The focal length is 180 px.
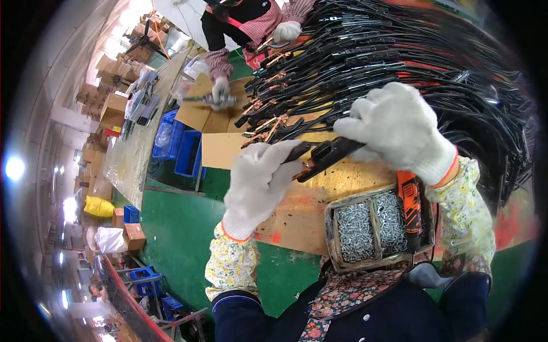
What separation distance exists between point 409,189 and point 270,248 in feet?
3.956

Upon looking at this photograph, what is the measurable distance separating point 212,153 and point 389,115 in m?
0.751

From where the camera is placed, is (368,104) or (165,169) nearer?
(368,104)

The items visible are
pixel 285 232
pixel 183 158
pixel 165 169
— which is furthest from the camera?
pixel 165 169

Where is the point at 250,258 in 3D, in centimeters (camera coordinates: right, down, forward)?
(-5.0, 14.6, 27.3)

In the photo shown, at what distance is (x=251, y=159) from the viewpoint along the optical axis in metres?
0.221

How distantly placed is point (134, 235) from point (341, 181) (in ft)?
8.560

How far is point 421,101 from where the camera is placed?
0.136 m

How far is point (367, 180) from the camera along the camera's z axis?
0.403 meters

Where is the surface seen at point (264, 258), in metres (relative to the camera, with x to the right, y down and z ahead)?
(-0.118, 0.665, 1.250)

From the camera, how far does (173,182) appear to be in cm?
179.2

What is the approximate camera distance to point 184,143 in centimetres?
164.1

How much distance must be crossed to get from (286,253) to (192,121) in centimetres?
107.3

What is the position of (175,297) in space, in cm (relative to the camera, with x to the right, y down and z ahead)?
(-127.1, 151.2, 145.7)

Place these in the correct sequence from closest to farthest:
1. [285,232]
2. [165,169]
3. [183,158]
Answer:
[285,232], [183,158], [165,169]

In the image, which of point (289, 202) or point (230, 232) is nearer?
point (230, 232)

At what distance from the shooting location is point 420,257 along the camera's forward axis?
30.7 cm

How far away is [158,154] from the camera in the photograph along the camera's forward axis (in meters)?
1.863

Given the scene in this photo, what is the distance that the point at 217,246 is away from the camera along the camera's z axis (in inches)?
9.96

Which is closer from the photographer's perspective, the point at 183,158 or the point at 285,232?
the point at 285,232

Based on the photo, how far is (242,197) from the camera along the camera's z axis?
0.709 ft

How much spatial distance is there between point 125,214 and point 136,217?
0.683 ft

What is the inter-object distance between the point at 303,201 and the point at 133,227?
2570 millimetres
